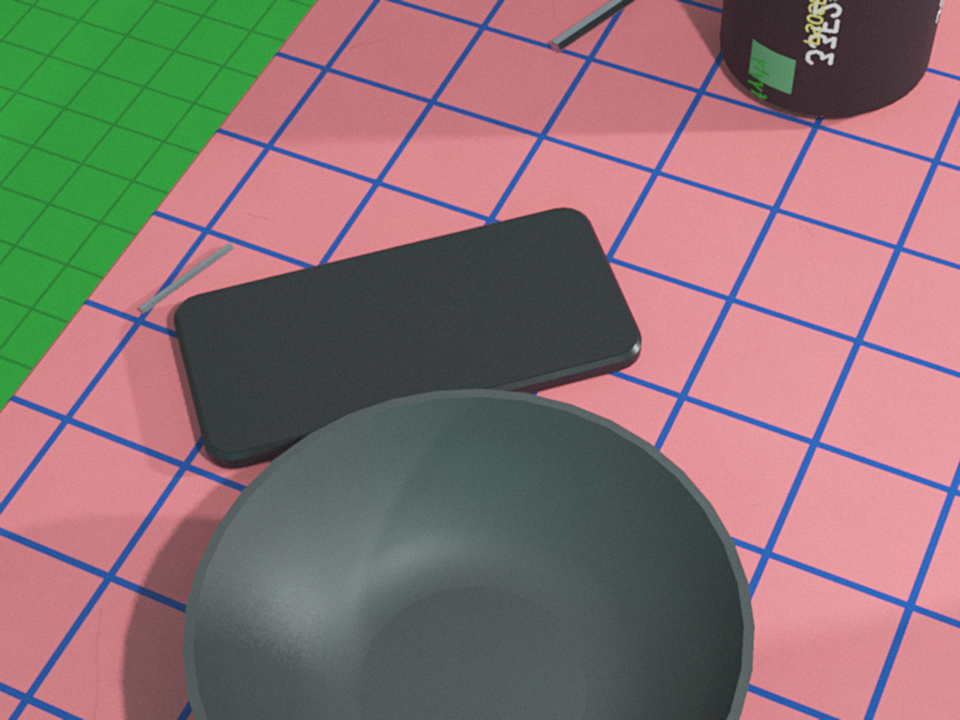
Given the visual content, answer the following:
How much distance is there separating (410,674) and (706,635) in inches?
3.49

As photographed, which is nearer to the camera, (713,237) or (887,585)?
(887,585)

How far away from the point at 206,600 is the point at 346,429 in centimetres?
6.8

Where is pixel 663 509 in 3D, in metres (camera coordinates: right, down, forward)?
(0.054, 0.044, 0.526)

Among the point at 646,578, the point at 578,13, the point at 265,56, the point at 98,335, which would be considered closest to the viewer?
the point at 646,578

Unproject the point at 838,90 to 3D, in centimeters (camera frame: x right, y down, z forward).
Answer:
(13.0, -9.8, 65.1)

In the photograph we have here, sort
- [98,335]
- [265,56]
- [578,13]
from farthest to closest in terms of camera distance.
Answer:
[265,56] > [578,13] > [98,335]

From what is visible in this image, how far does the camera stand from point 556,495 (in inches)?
21.49

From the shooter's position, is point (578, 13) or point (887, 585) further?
point (578, 13)

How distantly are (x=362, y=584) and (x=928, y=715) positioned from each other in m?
0.171

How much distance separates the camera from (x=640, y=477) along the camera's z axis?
0.530 metres

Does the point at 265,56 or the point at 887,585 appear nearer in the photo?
the point at 887,585

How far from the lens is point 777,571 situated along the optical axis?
1.809ft

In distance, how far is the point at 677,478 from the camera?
1.707ft

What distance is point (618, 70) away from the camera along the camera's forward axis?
68.8 cm

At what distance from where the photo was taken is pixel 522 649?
0.533 m

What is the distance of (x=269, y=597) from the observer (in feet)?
1.723

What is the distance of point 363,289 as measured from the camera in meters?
0.614

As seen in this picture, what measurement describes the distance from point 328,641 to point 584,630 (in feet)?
0.250

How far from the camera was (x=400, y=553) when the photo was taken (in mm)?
549

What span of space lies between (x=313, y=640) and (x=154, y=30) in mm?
1493

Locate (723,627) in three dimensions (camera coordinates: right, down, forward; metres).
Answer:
(0.068, 0.075, 0.500)

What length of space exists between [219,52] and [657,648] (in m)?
1.478
